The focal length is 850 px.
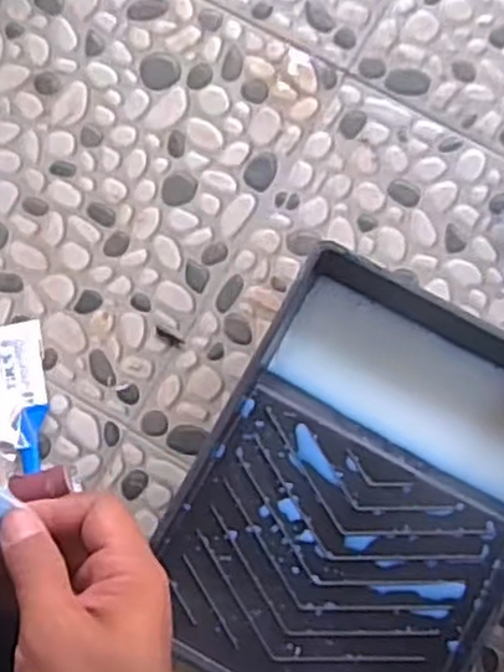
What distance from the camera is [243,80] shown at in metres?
0.861

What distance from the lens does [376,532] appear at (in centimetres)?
73.1

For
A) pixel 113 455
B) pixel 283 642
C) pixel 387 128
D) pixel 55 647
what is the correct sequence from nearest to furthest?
pixel 55 647
pixel 283 642
pixel 113 455
pixel 387 128

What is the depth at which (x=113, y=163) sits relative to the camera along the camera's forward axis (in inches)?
33.11

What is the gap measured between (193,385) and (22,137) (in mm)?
296

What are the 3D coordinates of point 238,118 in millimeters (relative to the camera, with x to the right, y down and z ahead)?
(-15, -203, 852)

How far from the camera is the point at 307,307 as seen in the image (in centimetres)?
78.2

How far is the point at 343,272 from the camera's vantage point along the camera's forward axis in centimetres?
78.0

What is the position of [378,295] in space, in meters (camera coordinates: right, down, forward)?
(0.111, -0.034, 0.783)

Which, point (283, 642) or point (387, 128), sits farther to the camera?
point (387, 128)

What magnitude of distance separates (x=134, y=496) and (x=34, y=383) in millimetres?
141

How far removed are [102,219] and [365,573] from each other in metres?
0.411

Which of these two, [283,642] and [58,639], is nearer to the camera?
[58,639]

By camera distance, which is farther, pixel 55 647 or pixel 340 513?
pixel 340 513

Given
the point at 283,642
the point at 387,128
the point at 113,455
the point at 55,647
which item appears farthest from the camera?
the point at 387,128

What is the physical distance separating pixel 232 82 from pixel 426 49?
18.3 cm

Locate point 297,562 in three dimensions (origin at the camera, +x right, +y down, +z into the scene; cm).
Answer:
(4.0, 19.6, 72.4)

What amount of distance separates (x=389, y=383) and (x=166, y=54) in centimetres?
38.5

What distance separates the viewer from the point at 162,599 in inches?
13.94

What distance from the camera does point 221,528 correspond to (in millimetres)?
726

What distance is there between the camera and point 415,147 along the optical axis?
0.849 meters

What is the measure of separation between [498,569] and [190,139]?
1.591 ft

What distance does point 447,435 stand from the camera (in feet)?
2.555
